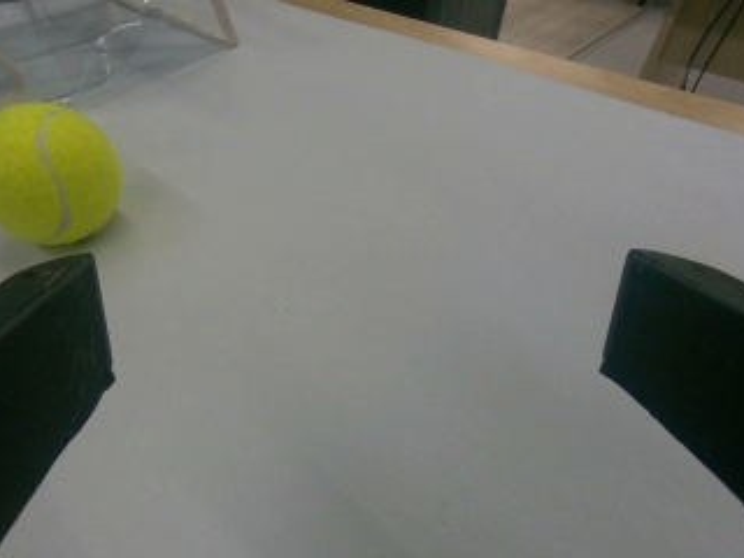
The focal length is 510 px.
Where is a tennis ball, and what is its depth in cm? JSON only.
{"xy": [43, 159], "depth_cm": 21.3}
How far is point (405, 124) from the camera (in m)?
0.34
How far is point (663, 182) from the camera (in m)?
0.29
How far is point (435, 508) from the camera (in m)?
0.16
